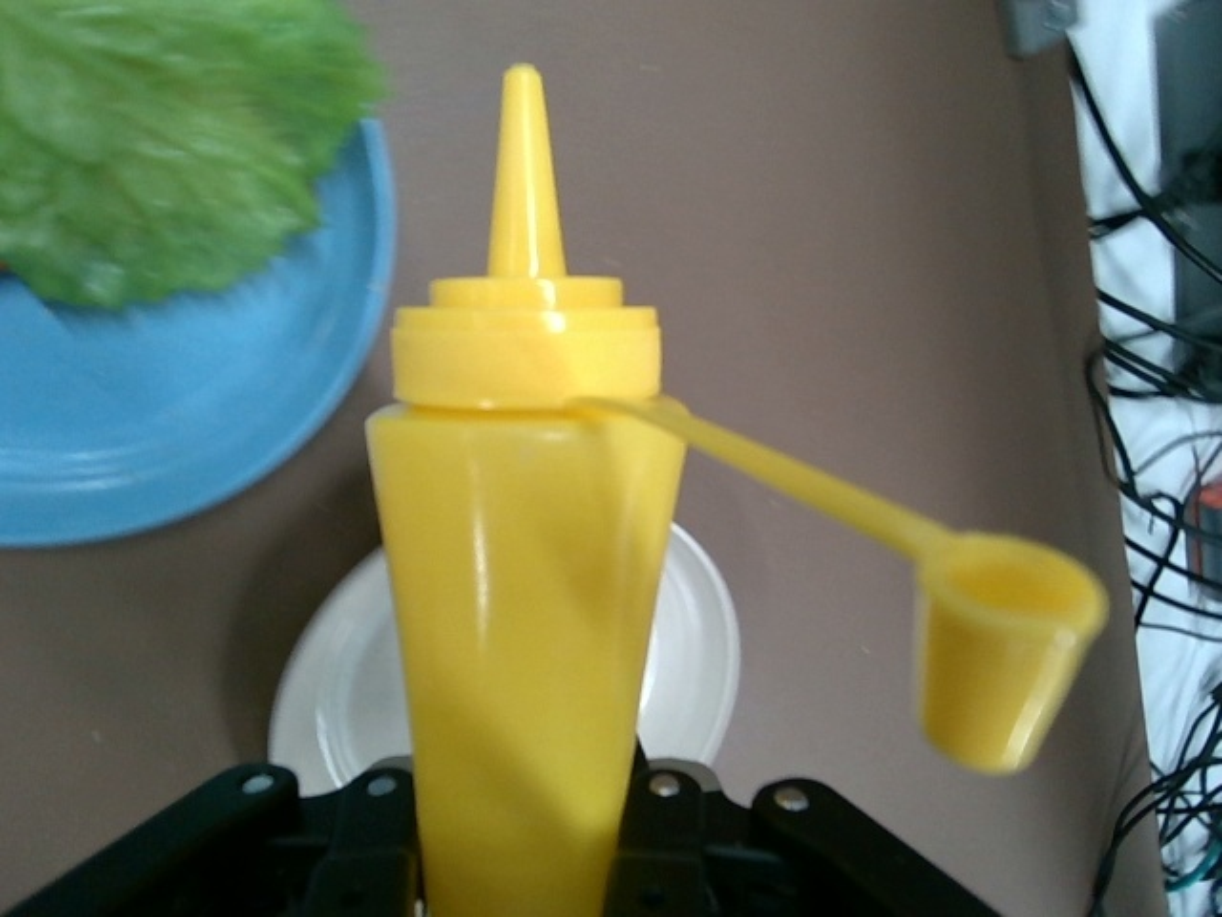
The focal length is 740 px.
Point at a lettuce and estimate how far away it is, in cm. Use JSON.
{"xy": [172, 128], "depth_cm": 19.1}
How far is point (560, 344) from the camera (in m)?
0.089
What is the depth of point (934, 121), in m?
0.355
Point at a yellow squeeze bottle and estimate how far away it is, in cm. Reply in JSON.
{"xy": [524, 501], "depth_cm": 9.0}
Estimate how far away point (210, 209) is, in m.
0.209
